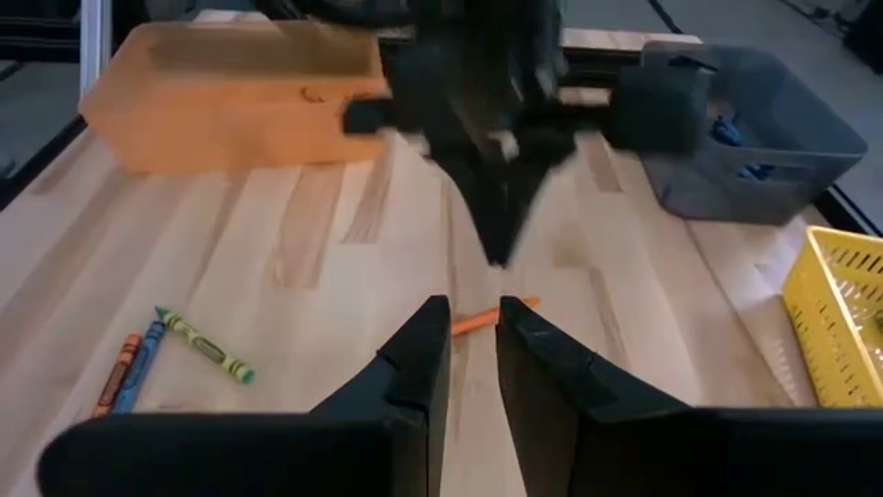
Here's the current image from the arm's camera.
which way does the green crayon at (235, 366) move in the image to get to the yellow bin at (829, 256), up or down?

up

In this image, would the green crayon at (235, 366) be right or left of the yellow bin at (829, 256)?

left

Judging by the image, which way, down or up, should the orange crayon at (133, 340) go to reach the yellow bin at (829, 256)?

up

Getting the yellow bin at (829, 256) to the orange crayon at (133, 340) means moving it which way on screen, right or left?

left

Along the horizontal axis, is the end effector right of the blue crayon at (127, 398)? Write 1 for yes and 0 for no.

1

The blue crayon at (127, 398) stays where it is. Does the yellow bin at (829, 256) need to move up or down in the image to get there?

down

